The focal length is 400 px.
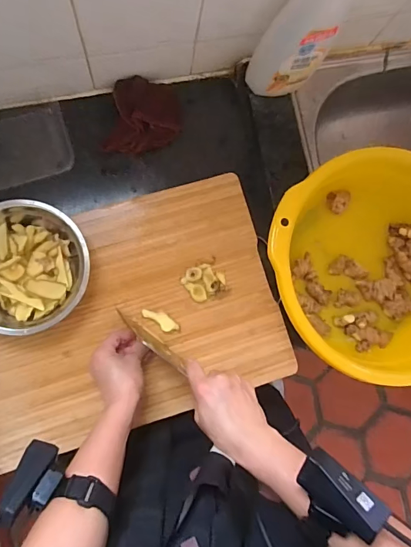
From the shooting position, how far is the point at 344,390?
4.583 feet

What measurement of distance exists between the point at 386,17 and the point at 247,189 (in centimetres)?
32.0

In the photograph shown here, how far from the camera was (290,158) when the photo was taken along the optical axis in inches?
24.05

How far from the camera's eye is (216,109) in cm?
61.0

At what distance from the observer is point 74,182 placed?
1.907ft

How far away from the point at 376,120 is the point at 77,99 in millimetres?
609

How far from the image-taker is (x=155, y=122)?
0.594 m

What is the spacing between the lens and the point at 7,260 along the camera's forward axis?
0.500 m

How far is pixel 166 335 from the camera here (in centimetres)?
56.6

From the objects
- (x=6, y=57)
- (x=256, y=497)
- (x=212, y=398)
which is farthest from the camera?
(x=6, y=57)

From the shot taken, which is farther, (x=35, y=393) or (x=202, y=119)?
(x=202, y=119)

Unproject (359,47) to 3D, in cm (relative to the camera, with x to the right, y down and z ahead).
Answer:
(24.9, -36.7, 64.7)

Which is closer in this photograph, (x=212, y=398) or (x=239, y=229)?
(x=212, y=398)

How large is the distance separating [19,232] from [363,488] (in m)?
0.476

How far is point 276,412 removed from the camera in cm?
72.0

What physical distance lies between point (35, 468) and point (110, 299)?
23.5 centimetres

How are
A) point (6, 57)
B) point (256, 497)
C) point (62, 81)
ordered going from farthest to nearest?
point (62, 81), point (6, 57), point (256, 497)

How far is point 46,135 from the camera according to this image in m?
0.584

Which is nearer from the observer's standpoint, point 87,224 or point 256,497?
point 256,497

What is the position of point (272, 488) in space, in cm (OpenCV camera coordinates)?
(6.3, 20.7, 39.7)

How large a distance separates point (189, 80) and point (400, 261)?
426 millimetres

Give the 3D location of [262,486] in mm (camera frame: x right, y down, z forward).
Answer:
(54, 208, 402)

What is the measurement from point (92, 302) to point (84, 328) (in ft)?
0.119
